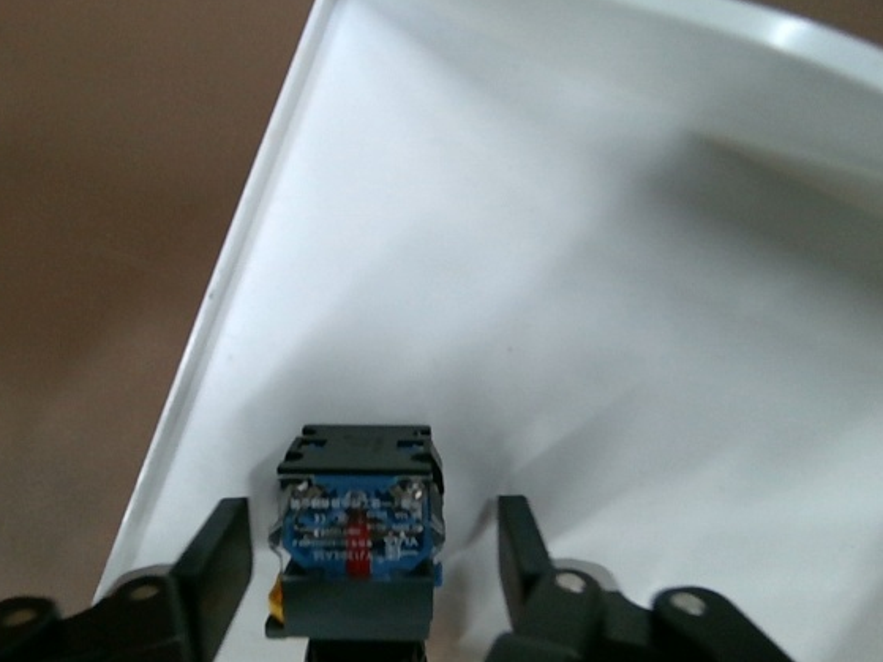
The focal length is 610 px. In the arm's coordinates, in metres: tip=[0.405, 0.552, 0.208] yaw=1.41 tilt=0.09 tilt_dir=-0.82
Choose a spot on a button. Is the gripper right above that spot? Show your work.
Button: at (359, 525)
Going straight down, the gripper lands at: (372, 520)
Error right in the picture ~ 0.002 m
Error up in the picture ~ 0.020 m
Picture right, in the arm's axes = (cos(yaw), sin(yaw)) = (cos(1.41), sin(1.41)) = (0.160, 0.987)
Picture up, in the arm's axes = (-sin(yaw), cos(yaw)) = (-0.987, 0.160)
Move = error right * picture right + error up * picture up = 0.002 * (0.160, 0.987) + 0.020 * (-0.987, 0.160) = (-0.019, 0.005) m
New position = tip + move = (0.405, 0.552) + (-0.019, 0.005) = (0.386, 0.557) m
Length of the move = sqrt((-0.019)**2 + 0.005**2) = 0.01965 m
Lined up (within 0.02 m)? 0.01965 < 0.02, so yes
